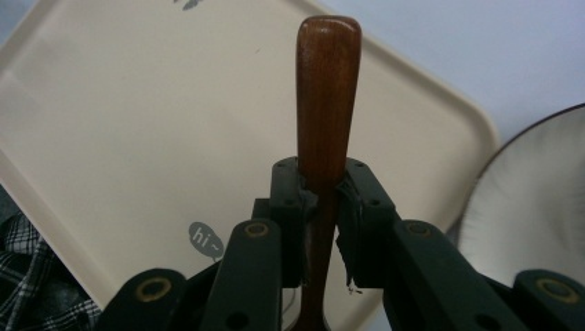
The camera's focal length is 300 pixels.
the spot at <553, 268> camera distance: 166 mm
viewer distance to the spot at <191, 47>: 241 mm
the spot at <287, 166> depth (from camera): 104 mm
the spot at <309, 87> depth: 80 mm
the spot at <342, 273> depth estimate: 194 mm
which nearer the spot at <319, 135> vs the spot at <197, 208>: the spot at <319, 135>
